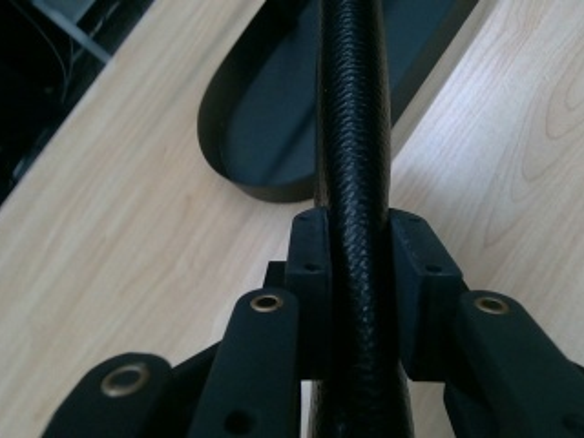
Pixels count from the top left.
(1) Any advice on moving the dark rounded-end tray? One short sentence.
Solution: Make sure nothing is in the way above it, then grip it by its raised rim and keep it level.
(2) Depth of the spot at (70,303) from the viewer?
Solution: About 352 mm.
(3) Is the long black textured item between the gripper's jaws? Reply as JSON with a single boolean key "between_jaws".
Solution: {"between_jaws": true}
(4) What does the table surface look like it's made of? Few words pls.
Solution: Light wood or wood-look laminate
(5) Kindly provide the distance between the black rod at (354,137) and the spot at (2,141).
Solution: About 1858 mm.
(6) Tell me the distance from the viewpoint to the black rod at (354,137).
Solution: About 119 mm.
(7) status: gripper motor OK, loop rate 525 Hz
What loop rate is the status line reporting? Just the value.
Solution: 525 Hz
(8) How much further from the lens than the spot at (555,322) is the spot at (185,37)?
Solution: About 230 mm.
